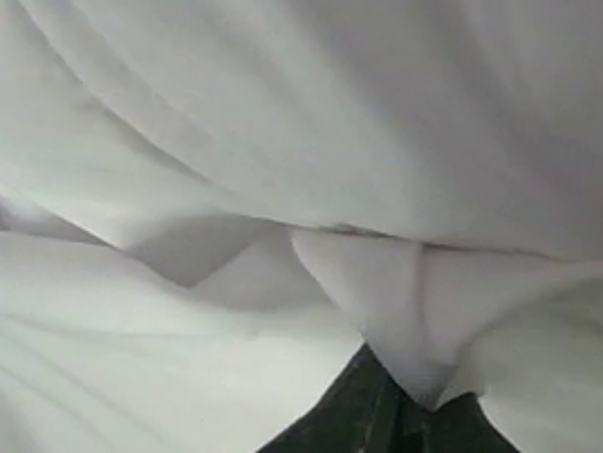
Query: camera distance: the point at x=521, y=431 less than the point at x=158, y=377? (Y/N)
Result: Y
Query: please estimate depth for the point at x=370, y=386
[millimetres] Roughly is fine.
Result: The camera depth at the point at x=370, y=386 is 120 mm.
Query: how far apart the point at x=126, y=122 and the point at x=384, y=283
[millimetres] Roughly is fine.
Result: Going straight from the point at x=126, y=122 to the point at x=384, y=283 covers 41 mm.
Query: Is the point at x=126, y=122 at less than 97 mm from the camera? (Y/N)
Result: N
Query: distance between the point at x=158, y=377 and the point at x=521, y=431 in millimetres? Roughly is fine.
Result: The distance of the point at x=158, y=377 from the point at x=521, y=431 is about 81 mm.
